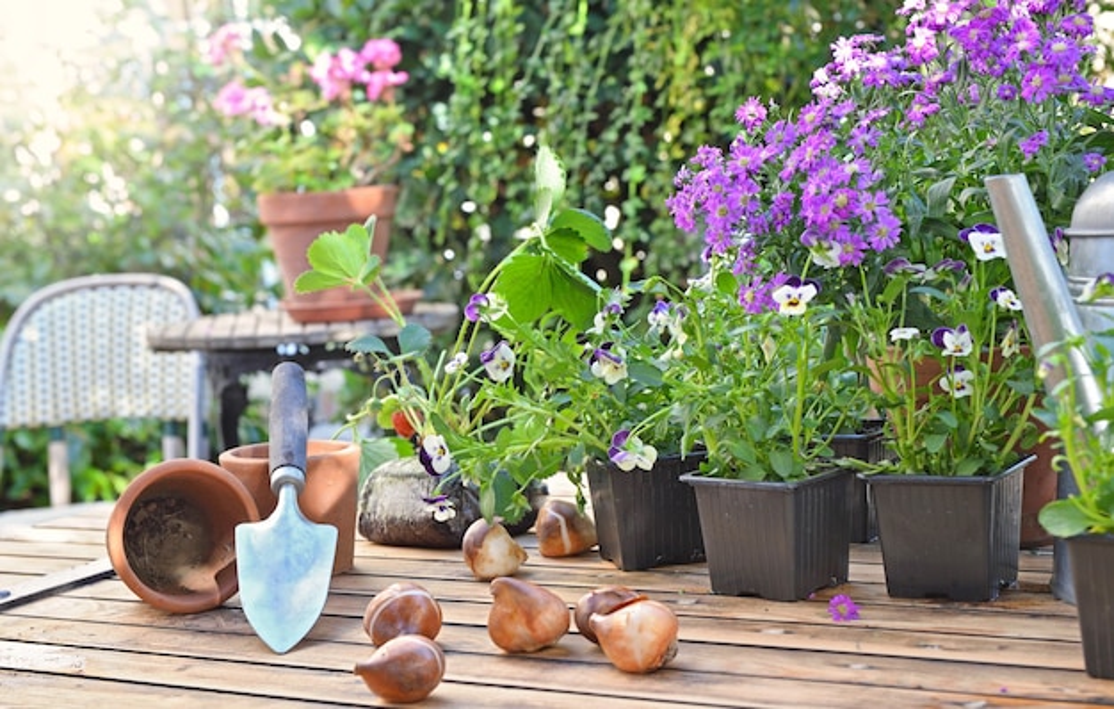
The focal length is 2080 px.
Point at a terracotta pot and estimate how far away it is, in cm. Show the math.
Pixel: (308, 227)
Opposite edges: (308, 193), (355, 319)
Size in pixels = sqrt((355 - 308)^2 + (319 - 193)^2) = 134 px
Physical size ≈ 16.6 cm
Distance = focal length * physical size / size in pixels = 2080 * 16.6 / 134 = 257.7 cm
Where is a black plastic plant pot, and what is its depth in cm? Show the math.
Pixel: (774, 535)
Opposite edges: (703, 531), (847, 537)
Size in pixels = sqrt((847 - 703)^2 + (537 - 531)^2) = 144 px
Physical size ≈ 9.1 cm
Distance = focal length * physical size / size in pixels = 2080 * 9.1 / 144 = 131.4 cm
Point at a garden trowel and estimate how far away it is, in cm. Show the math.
Pixel: (287, 533)
Opposite edges: (280, 651), (290, 362)
Size in pixels = sqrt((290 - 280)^2 + (651 - 362)^2) = 289 px
Physical size ≈ 17.9 cm
Distance = focal length * physical size / size in pixels = 2080 * 17.9 / 289 = 128.8 cm
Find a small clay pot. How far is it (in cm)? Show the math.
Pixel: (180, 535)
Opposite edges: (159, 608), (201, 460)
Size in pixels = sqrt((201 - 159)^2 + (608 - 460)^2) = 154 px
Physical size ≈ 10.1 cm
Distance = focal length * physical size / size in pixels = 2080 * 10.1 / 154 = 136.4 cm
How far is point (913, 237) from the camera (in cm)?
129.2
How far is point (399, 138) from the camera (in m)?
2.98
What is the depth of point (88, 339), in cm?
270.8
